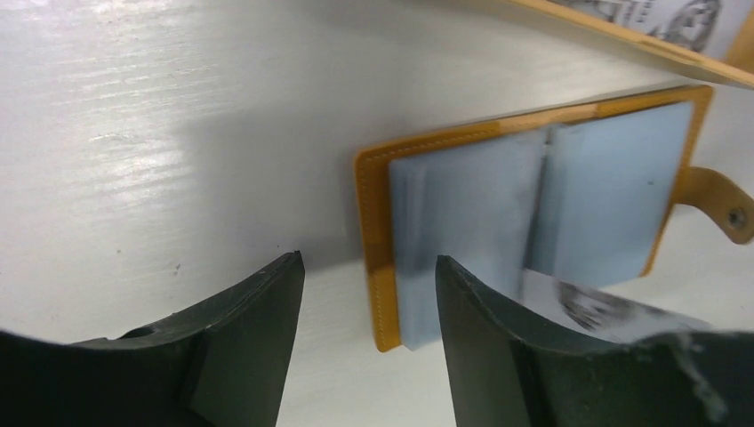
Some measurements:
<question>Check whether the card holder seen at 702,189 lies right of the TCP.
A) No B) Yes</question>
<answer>B</answer>
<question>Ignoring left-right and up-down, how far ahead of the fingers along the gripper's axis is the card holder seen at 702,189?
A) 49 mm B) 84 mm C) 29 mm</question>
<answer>A</answer>
